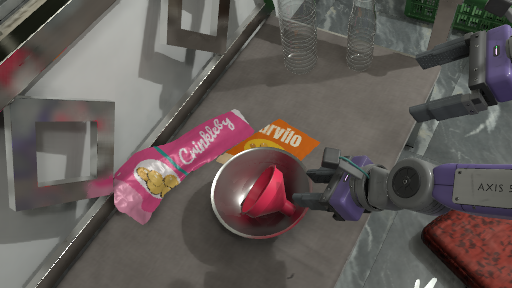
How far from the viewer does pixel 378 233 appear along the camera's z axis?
1.305 metres

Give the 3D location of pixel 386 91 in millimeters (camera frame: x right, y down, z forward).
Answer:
(324, -131, 1071)

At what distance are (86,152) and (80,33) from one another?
32.2cm

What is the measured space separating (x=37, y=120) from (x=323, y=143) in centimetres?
60.6

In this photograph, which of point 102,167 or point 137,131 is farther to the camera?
point 137,131

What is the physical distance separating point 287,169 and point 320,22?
1.084m

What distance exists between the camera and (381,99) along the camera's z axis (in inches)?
41.75

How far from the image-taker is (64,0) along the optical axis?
0.784 meters

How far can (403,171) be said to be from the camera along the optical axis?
0.560 metres

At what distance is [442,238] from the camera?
3.908 ft

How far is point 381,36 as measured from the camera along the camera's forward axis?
5.727 feet

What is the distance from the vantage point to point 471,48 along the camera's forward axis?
1.921 feet

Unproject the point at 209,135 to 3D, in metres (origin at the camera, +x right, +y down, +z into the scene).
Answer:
(-0.114, -0.021, 1.055)

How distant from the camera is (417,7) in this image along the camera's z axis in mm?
1791

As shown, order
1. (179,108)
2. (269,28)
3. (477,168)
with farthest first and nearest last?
(269,28) → (179,108) → (477,168)

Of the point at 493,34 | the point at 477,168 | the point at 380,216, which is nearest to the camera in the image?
the point at 477,168

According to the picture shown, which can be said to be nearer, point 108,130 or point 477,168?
point 477,168

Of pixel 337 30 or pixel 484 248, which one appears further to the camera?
pixel 337 30

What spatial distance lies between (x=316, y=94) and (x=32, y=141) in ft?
2.144

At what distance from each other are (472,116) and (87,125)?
1.235 metres

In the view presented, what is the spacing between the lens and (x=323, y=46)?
1185 mm

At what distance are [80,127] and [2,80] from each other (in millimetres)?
274

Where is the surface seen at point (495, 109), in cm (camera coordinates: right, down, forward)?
(82.6, -11.9, 148.5)
